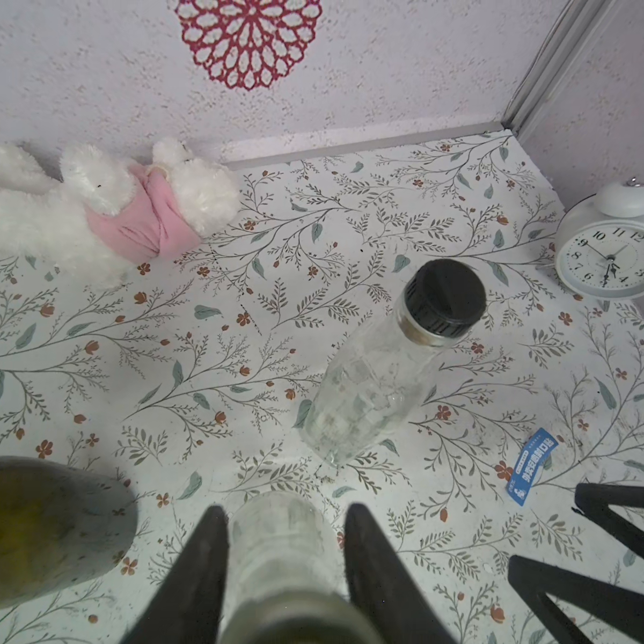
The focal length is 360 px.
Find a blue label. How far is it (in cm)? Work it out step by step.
Pixel: (542, 444)
Edges: (511, 497), (547, 432)
Size in pixels = sqrt((547 - 511)^2 + (497 - 432)^2) = 74 px
True size ≈ 7.4 cm
Depth = focal length * true size / size in pixels = 360 * 7.4 / 74 = 36.0 cm
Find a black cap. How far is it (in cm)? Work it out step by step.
Pixel: (446, 298)
Edges: (419, 324), (472, 271)
Size in pixels = sqrt((472 - 419)^2 + (324 - 271)^2) = 75 px
True size ≈ 3.0 cm
Depth = focal length * true size / size in pixels = 360 * 3.0 / 75 = 14.4 cm
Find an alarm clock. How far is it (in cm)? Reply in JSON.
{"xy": [624, 235], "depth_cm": 38.7}
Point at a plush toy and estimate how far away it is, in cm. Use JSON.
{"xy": [124, 213], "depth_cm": 34.4}
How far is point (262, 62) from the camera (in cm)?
46.4
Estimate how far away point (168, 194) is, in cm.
37.0
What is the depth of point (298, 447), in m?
0.364
